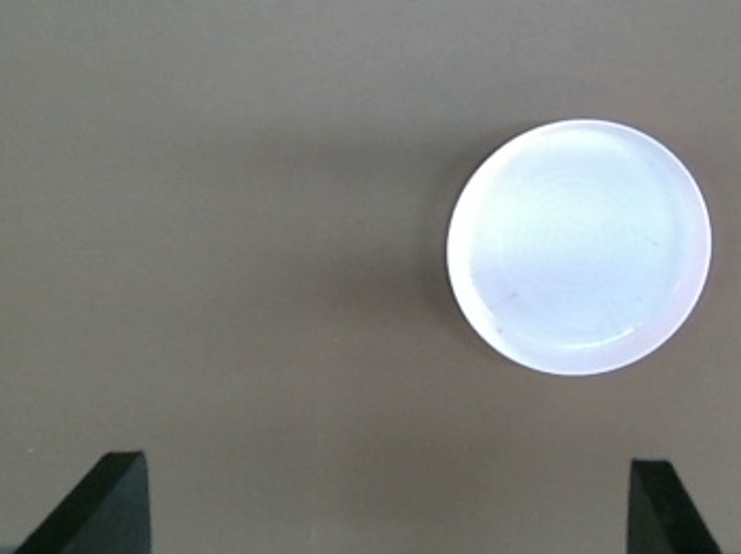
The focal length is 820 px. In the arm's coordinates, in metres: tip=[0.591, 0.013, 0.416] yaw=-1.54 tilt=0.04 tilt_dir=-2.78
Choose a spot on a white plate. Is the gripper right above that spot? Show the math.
White plate: pixel (579, 250)
Spot straight below the gripper: (420, 171)
Error right in the picture: about 0.113 m
Error up in the picture: about -0.059 m
Picture right, in the arm's axes = (cos(yaw), sin(yaw)) = (cos(-1.54), sin(-1.54)) = (0.031, -1.000)
Picture up, in the arm's axes = (-sin(yaw), cos(yaw)) = (1.000, 0.031)
Move = error right * picture right + error up * picture up = 0.113 * (0.031, -1.000) + (-0.059) * (1.000, 0.031) = (-0.055, -0.115) m
Goal = tip + move = (0.591, 0.013) + (-0.055, -0.115) = (0.536, -0.102) m
Distance to move = sqrt((-0.055)^2 + (-0.115)^2) = 0.127 m
Lined up (within 0.02 m)? 0.127 >= 0.02, so no
